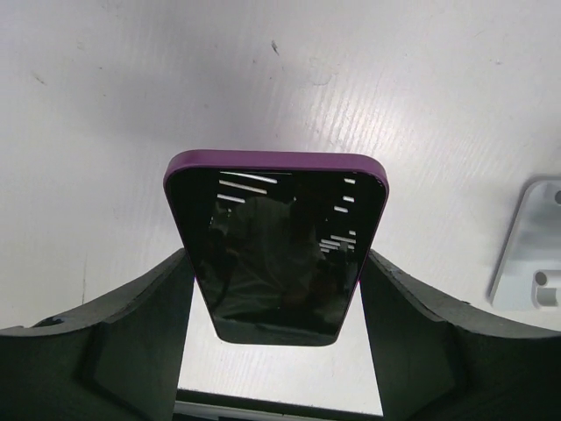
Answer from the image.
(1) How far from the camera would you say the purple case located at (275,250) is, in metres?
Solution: ~0.129m.
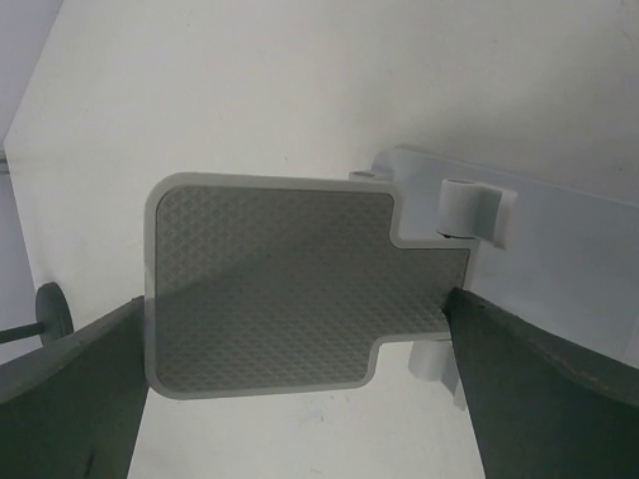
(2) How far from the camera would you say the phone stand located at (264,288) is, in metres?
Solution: ~0.134m.
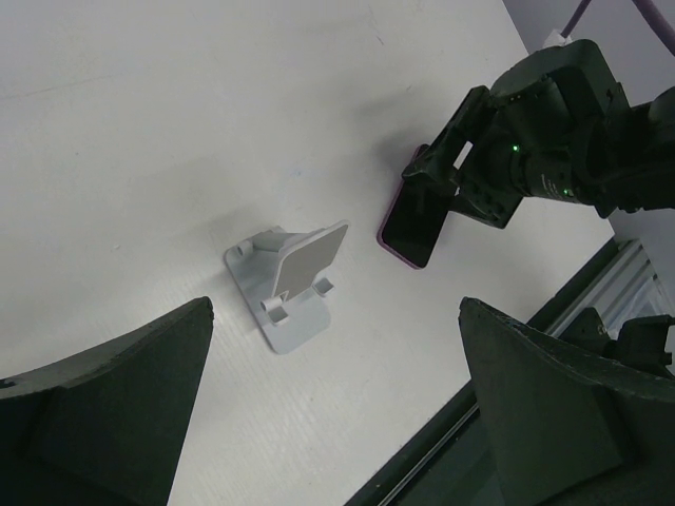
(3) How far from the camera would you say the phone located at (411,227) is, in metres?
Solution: ~0.475m.
